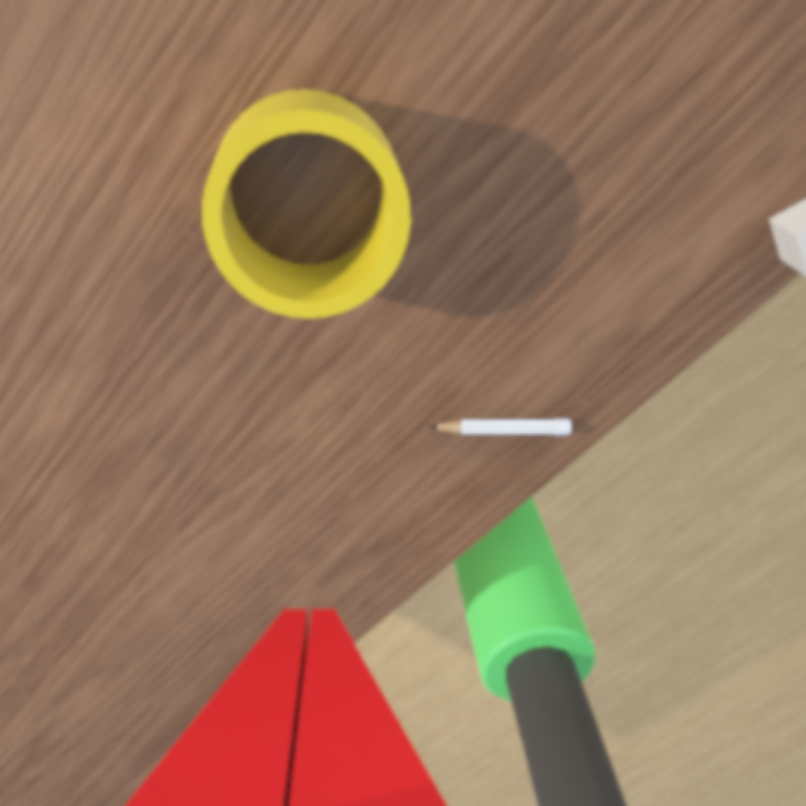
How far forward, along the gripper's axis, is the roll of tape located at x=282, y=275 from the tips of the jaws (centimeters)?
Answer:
25.1 cm
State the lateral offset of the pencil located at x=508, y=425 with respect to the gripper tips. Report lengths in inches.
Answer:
right: 4.0 in
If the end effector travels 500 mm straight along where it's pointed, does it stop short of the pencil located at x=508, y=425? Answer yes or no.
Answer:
no
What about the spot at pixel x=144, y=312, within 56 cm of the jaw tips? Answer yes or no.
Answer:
yes
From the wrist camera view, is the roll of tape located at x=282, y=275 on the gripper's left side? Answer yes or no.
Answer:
yes
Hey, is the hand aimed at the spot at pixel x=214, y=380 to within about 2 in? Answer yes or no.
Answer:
no
